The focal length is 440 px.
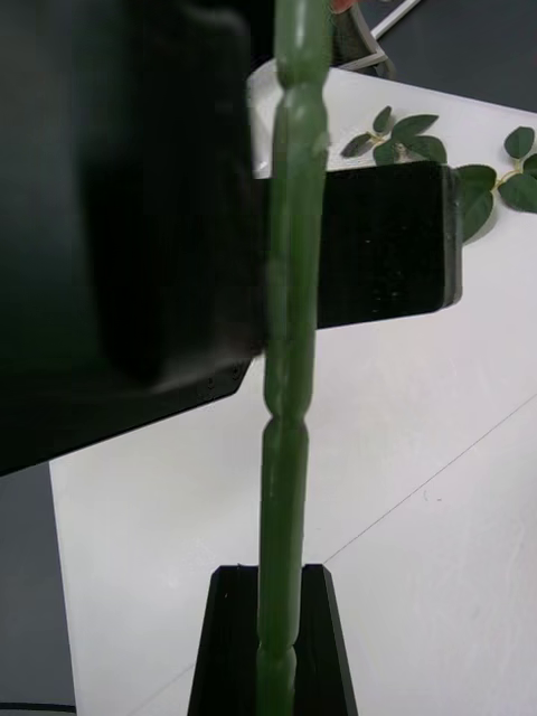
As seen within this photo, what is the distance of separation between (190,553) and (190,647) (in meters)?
0.076

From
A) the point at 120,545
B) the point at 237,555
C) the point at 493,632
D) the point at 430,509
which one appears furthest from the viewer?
the point at 120,545

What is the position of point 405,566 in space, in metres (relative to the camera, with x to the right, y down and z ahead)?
(0.103, 0.150, 0.316)

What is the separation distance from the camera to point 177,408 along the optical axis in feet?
0.313

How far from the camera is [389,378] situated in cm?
40.0

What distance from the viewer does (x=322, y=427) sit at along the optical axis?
41.0cm

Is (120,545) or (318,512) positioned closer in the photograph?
(318,512)

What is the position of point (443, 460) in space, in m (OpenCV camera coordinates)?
(0.140, 0.078, 0.340)

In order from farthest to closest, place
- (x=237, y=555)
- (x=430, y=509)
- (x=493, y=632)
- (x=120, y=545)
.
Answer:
(x=120, y=545) > (x=237, y=555) > (x=430, y=509) > (x=493, y=632)

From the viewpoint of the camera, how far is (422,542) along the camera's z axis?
0.319 meters

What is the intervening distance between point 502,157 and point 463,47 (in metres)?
1.839

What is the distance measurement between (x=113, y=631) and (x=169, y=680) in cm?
8.3

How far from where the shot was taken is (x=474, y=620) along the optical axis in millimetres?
280

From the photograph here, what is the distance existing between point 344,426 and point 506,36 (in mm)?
2072

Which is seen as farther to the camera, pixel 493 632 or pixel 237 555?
pixel 237 555

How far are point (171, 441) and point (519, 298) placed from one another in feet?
1.239

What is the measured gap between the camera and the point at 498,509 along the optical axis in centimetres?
30.5

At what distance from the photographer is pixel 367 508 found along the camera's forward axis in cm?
35.1

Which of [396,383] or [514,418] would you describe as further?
[396,383]

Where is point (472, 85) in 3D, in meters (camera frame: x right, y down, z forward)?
(0.807, -1.055, 1.673)

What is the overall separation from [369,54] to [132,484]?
126.5cm

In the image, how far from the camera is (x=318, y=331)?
18.60 inches

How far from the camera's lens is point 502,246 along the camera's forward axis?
16.09 inches
